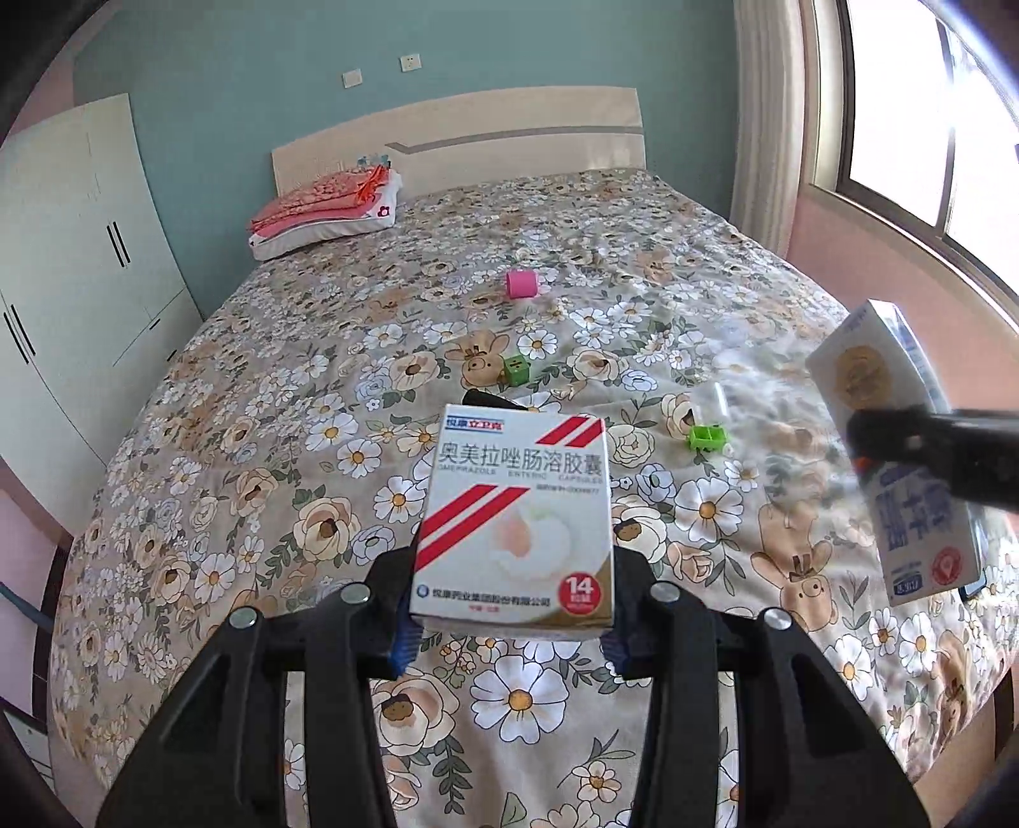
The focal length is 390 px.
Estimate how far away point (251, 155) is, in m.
1.277
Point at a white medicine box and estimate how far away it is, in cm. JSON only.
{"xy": [516, 510], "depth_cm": 8.6}
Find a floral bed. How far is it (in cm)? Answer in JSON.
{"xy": [255, 446], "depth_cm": 52.5}
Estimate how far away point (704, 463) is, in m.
0.419
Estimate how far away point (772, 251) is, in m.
1.419
